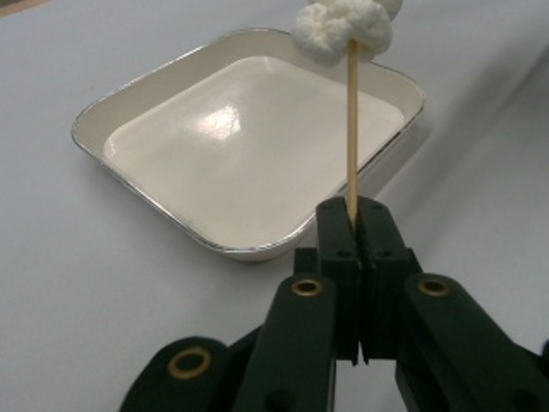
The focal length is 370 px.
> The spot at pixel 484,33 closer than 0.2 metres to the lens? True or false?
False.
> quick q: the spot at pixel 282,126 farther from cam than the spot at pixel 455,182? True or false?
True.
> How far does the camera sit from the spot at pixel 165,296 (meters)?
0.155 metres.
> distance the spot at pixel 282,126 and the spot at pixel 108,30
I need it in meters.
0.209 metres.
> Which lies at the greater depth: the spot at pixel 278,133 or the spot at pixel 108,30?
The spot at pixel 108,30.
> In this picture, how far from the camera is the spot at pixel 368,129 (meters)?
0.206 metres.
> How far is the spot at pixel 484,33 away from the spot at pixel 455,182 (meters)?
0.170 metres.
